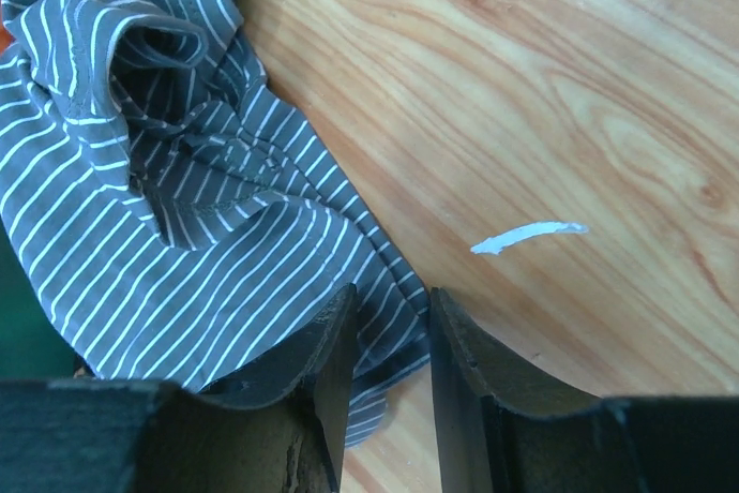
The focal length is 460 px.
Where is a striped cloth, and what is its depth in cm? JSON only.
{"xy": [192, 227], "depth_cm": 15.1}
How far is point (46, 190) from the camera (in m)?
0.155
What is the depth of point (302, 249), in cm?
16.1
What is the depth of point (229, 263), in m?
0.165
